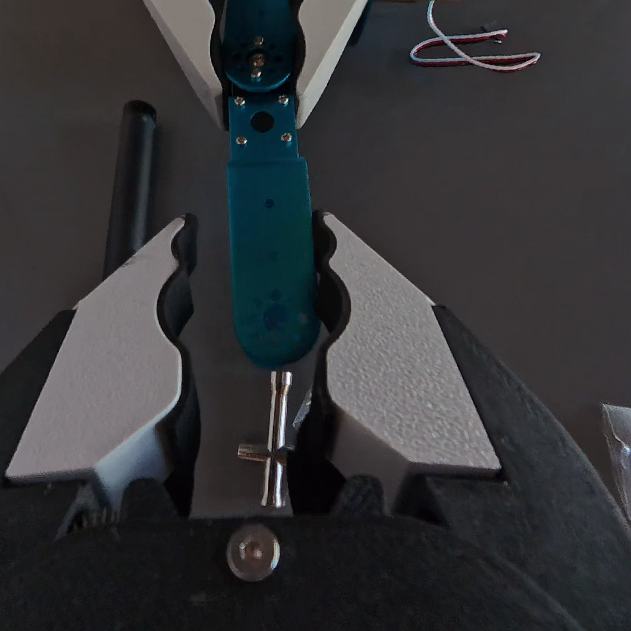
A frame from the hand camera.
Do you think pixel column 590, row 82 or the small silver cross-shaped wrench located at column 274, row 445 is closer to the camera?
small silver cross-shaped wrench located at column 274, row 445

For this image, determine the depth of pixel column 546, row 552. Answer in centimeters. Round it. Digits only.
6

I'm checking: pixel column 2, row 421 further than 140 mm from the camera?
no

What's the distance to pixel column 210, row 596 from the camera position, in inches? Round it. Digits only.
2

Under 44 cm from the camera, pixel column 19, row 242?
yes

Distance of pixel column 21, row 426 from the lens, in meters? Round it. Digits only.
0.07

